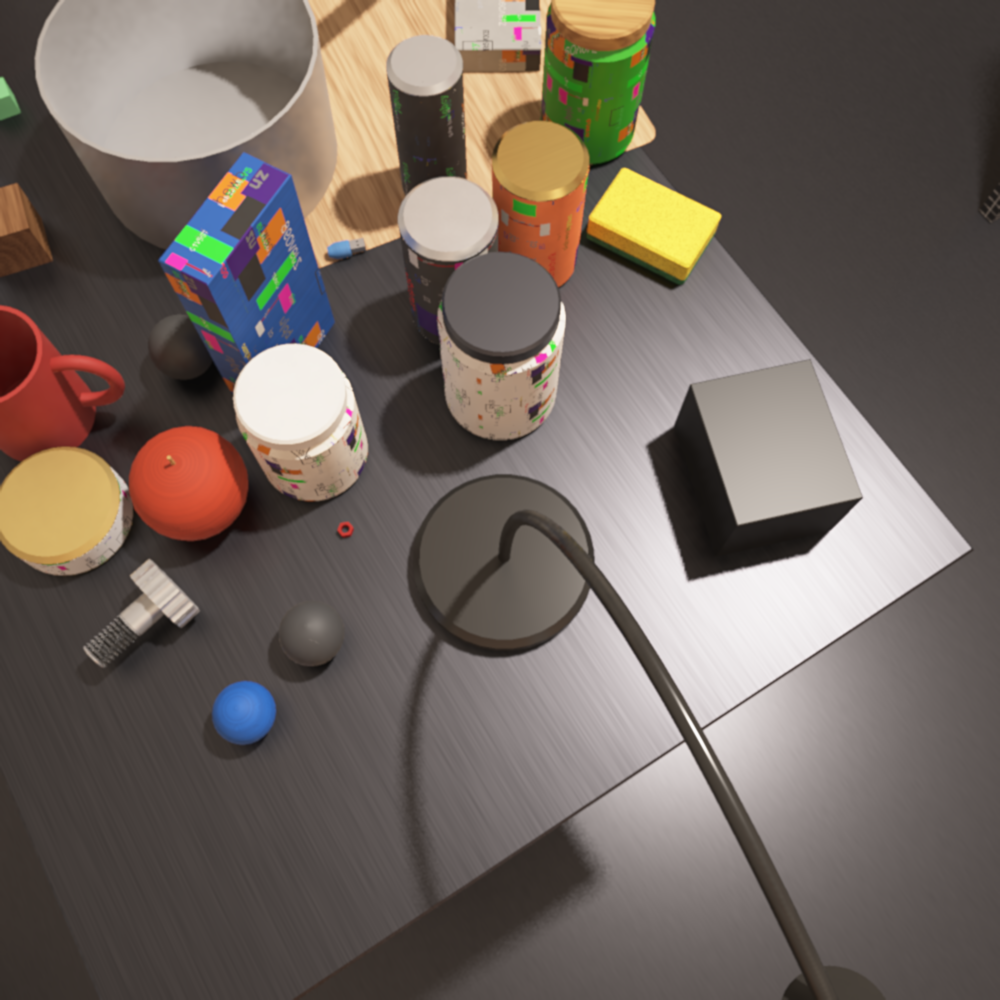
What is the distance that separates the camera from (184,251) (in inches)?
22.96

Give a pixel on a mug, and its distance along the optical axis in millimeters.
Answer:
(47,391), 667 millimeters

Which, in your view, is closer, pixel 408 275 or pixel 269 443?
pixel 269 443

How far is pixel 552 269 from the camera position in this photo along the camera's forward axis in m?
0.74

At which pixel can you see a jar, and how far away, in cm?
[501, 344], 61.6 cm

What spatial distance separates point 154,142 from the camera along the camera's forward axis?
819 mm

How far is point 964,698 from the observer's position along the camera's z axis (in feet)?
5.03

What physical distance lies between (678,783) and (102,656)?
104.2 cm

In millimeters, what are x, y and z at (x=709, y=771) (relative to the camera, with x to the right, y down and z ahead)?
(81, 105, 385)

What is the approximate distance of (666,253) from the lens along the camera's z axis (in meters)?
0.76

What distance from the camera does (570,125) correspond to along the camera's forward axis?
0.78 meters

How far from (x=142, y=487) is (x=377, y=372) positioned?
194 mm

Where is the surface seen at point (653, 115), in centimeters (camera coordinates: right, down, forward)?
(29.5, -73.9, 192.0)

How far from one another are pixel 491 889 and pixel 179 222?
1058 millimetres

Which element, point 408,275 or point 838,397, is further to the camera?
point 838,397

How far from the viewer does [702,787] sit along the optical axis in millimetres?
1487

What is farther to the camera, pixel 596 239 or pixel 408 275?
pixel 596 239

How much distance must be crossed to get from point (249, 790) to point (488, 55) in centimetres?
60.9

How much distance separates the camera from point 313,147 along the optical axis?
751mm
